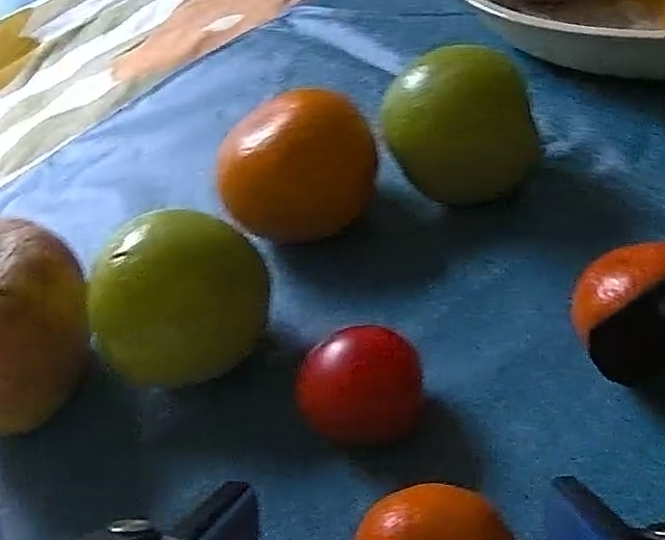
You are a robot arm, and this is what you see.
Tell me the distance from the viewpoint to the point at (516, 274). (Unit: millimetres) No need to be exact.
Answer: 238 millimetres
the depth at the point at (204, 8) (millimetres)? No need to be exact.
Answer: 983 millimetres
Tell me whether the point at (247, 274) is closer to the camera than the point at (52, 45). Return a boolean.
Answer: True
